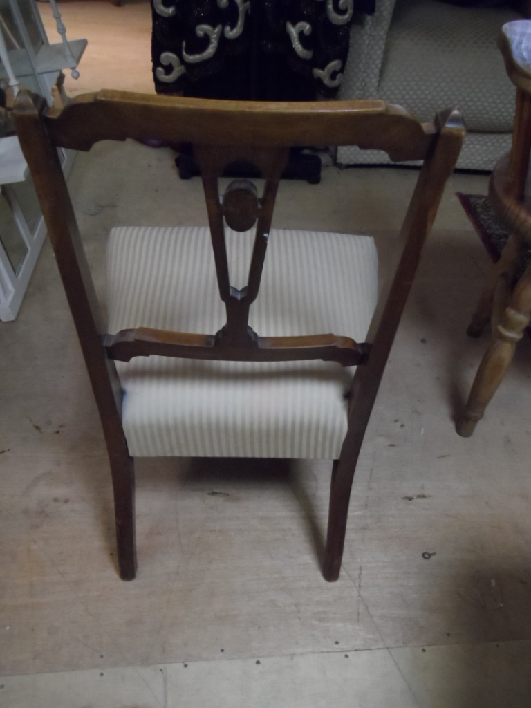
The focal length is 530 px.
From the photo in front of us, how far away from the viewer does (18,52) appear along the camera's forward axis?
5.61ft

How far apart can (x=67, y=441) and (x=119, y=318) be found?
54 cm

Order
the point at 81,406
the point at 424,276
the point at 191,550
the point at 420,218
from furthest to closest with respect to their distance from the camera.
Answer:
the point at 424,276
the point at 81,406
the point at 191,550
the point at 420,218

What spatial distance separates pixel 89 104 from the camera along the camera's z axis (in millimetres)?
457

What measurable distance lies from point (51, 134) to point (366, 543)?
0.95 m

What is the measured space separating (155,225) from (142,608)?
4.12 feet

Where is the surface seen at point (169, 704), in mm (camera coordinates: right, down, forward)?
(-162, 592, 892)

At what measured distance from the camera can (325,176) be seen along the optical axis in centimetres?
211

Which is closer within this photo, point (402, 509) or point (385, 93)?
point (402, 509)

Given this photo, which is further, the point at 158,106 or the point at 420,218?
the point at 420,218

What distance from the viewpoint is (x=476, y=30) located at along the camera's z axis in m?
1.91

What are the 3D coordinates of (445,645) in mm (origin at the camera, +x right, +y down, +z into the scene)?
(333, 539, 978)

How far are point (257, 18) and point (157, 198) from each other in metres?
0.68

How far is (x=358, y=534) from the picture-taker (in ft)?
3.65

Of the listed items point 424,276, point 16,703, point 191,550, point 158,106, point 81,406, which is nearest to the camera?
point 158,106

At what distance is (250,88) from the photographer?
1.89 metres

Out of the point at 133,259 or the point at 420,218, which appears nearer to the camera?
the point at 420,218

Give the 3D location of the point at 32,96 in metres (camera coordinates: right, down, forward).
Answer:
(-0.20, -0.23, 0.46)

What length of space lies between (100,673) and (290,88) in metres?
1.82

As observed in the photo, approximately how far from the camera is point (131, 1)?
144 inches

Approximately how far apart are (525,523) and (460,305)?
697mm

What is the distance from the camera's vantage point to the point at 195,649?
952 millimetres

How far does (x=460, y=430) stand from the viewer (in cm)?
129
